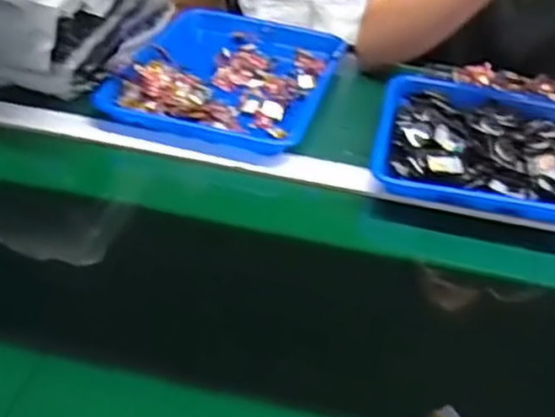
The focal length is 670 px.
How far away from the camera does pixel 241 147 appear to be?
0.77m

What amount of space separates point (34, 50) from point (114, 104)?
0.10m

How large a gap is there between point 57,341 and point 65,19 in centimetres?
51.4

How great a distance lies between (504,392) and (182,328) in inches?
29.73

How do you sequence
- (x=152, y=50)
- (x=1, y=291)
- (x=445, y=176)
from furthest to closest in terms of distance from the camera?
1. (x=1, y=291)
2. (x=152, y=50)
3. (x=445, y=176)

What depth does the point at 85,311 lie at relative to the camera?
1040 mm

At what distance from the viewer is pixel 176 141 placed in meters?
0.78

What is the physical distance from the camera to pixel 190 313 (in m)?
1.10

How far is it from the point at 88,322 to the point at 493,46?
2.422 feet

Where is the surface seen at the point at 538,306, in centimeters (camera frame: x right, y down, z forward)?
(55.9, 21.0, 140.8)

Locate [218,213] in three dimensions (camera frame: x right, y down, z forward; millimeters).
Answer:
(-71, 7, 810)

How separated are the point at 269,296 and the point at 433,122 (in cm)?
48.8

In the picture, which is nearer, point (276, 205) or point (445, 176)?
point (445, 176)

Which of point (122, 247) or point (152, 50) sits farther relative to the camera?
point (122, 247)

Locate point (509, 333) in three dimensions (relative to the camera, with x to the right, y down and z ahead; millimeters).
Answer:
(498, 267, 1402)

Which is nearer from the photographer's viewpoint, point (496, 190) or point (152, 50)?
point (496, 190)

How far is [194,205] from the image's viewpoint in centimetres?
81.2

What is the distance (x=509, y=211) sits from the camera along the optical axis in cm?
70.6

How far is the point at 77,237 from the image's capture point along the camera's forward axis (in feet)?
2.92

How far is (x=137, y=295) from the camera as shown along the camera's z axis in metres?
1.07

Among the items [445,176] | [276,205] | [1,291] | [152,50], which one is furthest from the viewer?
[1,291]

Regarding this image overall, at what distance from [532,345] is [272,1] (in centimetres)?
91.0

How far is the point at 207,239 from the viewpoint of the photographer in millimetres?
1083
